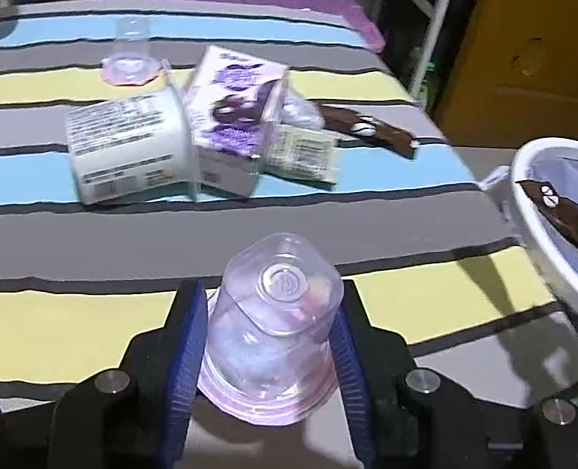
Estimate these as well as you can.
What's the depth of the surface at (464, 333) in this frame? (in cm) Reply in plain English. Looks like 21.8 cm.
What's the depth of the surface at (356, 97) in this frame? (in cm) Reply in plain English. Looks like 35.9 cm.
What's the depth of the surface at (424, 307) in this frame? (in cm) Reply in plain English. Looks like 22.6 cm.
What's the depth of the surface at (2, 102) in this frame? (in cm) Reply in plain English. Looks like 27.4 cm.
What's the depth of the surface at (453, 15) in this frame? (in cm) Reply in plain English. Looks like 111.2 cm.
What's the depth of the surface at (269, 403) in this frame? (in cm) Reply in plain English. Looks like 12.0 cm.
